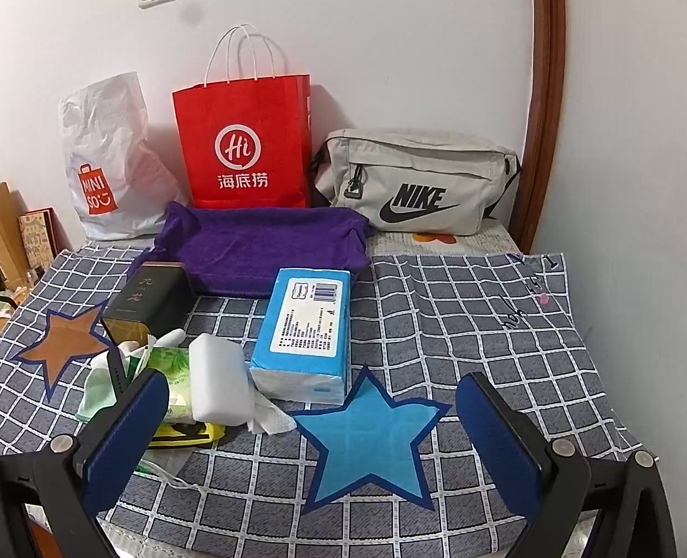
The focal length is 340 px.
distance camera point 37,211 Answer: 70 centimetres.
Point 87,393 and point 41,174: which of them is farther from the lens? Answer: Point 41,174.
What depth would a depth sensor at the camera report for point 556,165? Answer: 60 centimetres.
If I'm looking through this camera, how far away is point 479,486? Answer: 25 centimetres.
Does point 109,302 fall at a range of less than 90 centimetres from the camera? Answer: Yes.
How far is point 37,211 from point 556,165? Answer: 139 centimetres.
